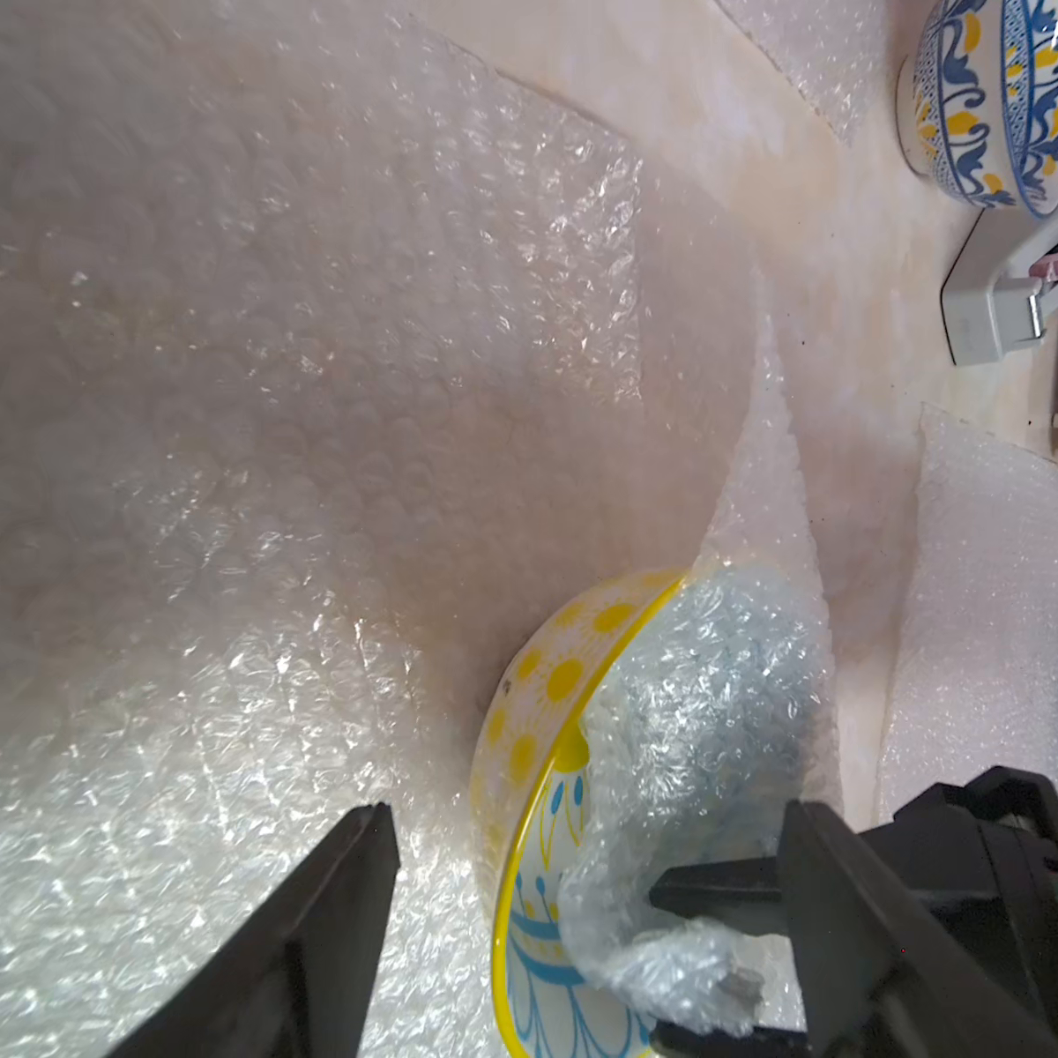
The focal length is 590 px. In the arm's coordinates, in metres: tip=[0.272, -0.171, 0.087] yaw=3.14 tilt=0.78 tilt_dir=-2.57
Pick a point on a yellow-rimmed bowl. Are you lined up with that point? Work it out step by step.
Yellow-rimmed bowl: pixel (553, 677)
Where the gripper would land if lowered vertically: (400, 708)
Gap right in the image: about 0.018 m
Gap up in the image: about 0.015 m
Image right, in the arm's axes = (cos(yaw), sin(yaw)) = (cos(3.14), sin(3.14)) = (-1.000, 0.002)
Image up, in the arm's axes = (-sin(yaw), cos(yaw)) = (-0.002, -1.000)
Move = gap right * image right + gap up * image up = 0.018 * (-1.000, 0.002) + 0.015 * (-0.002, -1.000) = (-0.018, -0.015) m
New position = tip + move = (0.272, -0.171) + (-0.018, -0.015) = (0.254, -0.186) m
Distance to move = sqrt((-0.018)^2 + (-0.015)^2) = 0.023 m
Lined up (within 0.02 m)? 0.023 >= 0.02, so no
